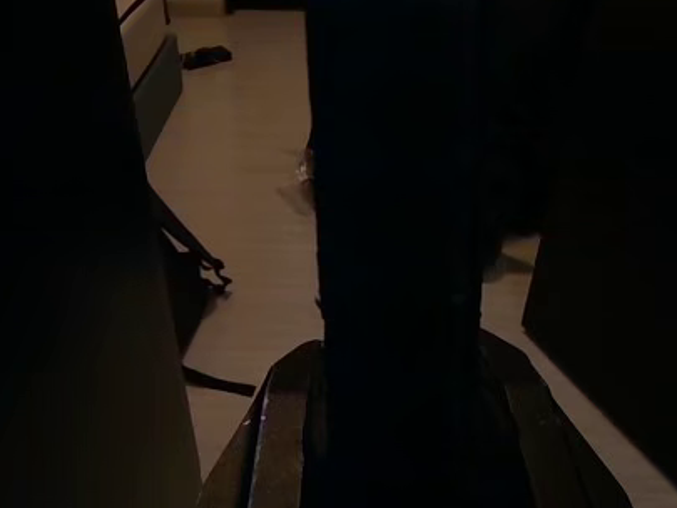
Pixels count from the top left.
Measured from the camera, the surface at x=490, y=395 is 3.2 inches away.
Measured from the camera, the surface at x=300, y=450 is 3.0 inches away.
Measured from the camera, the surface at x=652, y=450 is 36.9 inches away.
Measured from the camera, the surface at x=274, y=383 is 3.4 inches away.
